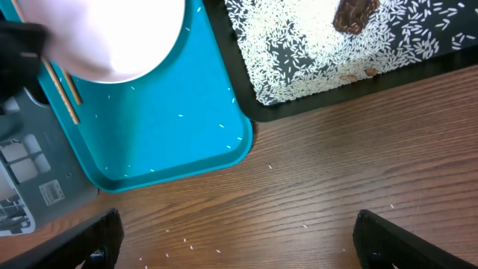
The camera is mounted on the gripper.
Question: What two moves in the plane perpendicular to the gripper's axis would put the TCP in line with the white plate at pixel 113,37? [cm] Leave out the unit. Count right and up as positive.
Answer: [-15.1, +5.6]

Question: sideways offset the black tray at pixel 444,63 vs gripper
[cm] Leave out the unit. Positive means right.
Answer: +18.6

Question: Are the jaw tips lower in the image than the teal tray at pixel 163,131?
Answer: yes

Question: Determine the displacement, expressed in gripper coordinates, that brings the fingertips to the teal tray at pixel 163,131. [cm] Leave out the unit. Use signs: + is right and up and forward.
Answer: [-10.5, -6.7, +23.9]

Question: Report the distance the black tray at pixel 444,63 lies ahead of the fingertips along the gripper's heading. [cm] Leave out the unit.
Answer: 15.3

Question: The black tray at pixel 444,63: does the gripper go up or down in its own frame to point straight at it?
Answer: up

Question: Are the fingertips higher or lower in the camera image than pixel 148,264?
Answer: higher

